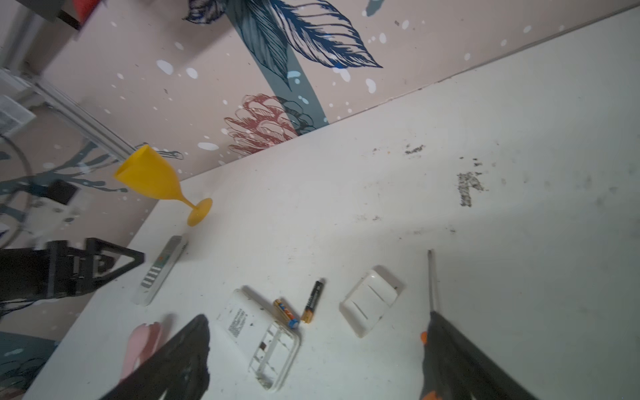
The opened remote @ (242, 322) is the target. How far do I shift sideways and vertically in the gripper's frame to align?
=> 3.6 inches left and 6.4 inches down
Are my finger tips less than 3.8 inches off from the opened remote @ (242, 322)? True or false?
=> false
